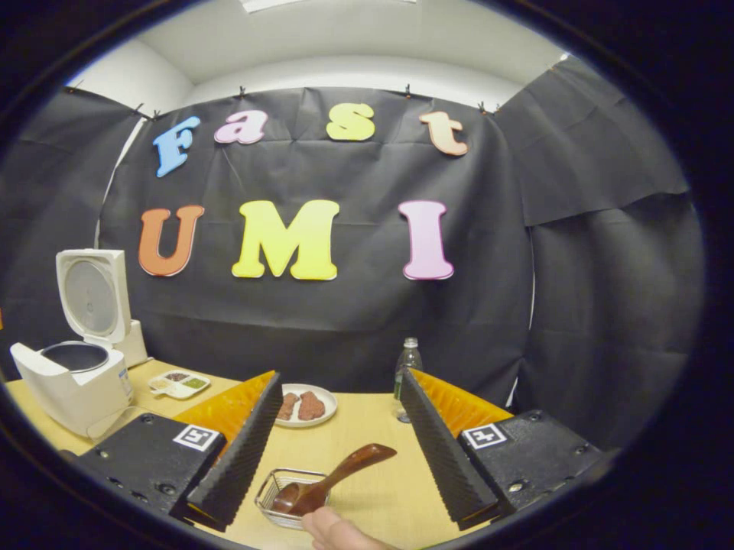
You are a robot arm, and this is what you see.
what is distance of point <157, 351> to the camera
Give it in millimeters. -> That's 592 millimeters.
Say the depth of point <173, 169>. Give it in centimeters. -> About 64.2 centimeters.
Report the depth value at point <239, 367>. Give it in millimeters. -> 669 millimeters from the camera.
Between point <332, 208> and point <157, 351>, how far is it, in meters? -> Straight line: 0.869 meters.
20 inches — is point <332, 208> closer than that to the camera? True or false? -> False.
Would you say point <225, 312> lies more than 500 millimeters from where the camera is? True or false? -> True.
